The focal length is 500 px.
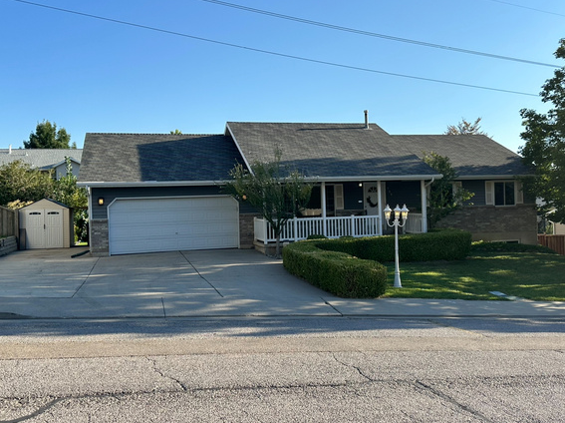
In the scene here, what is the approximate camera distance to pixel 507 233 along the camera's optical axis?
2359cm

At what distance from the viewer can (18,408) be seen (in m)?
4.51

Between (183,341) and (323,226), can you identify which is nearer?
(183,341)

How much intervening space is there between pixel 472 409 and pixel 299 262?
28.7 feet

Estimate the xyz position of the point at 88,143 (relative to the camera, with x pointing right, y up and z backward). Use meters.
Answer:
(-8.38, 2.95, -21.76)

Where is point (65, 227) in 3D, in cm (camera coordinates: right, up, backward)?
(-956, -72, -2225)

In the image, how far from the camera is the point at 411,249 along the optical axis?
17.2m

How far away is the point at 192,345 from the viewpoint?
6915mm

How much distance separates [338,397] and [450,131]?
5586cm

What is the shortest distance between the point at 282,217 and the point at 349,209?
16.3 feet

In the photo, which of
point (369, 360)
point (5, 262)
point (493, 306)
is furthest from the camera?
point (5, 262)

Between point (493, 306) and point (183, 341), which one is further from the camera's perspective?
point (493, 306)

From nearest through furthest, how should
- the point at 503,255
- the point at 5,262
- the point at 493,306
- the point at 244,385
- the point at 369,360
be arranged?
the point at 244,385, the point at 369,360, the point at 493,306, the point at 5,262, the point at 503,255

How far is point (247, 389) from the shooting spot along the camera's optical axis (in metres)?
5.15

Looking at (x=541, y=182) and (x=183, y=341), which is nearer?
(x=183, y=341)

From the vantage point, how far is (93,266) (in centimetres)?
1534

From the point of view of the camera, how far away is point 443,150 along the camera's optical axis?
25716mm

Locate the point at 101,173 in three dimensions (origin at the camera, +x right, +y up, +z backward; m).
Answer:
(-6.75, 1.43, -18.78)

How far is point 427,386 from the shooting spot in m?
5.37

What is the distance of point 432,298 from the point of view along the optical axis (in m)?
11.4

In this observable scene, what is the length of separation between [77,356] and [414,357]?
4223 mm

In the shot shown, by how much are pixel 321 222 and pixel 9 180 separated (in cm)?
1571

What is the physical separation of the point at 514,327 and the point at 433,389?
4.49 meters
